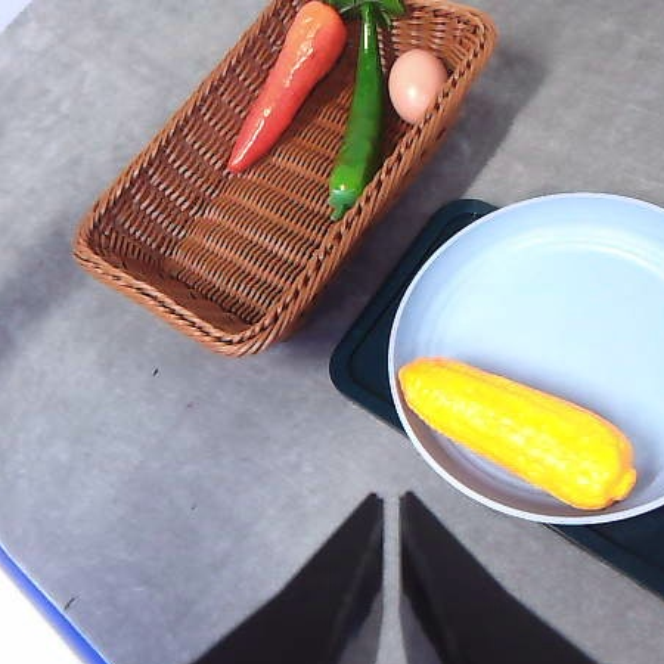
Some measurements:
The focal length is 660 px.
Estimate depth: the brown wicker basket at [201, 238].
Measured from the camera, the brown wicker basket at [201, 238] is 504 mm away.
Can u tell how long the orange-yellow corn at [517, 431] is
The estimated length of the orange-yellow corn at [517, 431] is 136 mm.
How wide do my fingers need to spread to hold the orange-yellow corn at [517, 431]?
The orange-yellow corn at [517, 431] is approximately 43 mm in width.
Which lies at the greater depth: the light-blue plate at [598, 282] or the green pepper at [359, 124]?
Out of the light-blue plate at [598, 282] and the green pepper at [359, 124], the one further from the camera is the green pepper.
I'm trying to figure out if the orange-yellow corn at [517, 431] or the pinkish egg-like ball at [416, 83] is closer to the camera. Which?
Looking at the orange-yellow corn at [517, 431] and the pinkish egg-like ball at [416, 83], the camera sits closer to the orange-yellow corn.
